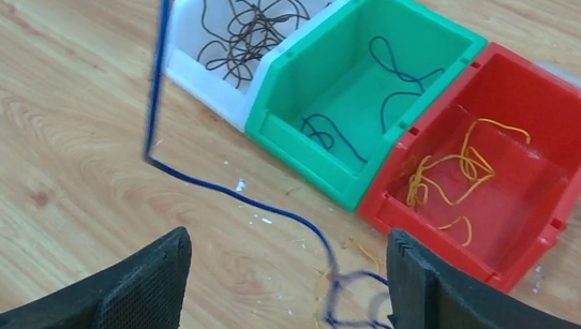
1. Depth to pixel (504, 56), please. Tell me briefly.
Estimated at 0.374m.
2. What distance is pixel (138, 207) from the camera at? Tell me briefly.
Roughly 0.397m from the viewpoint.
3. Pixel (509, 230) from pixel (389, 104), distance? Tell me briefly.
It's about 0.159m.
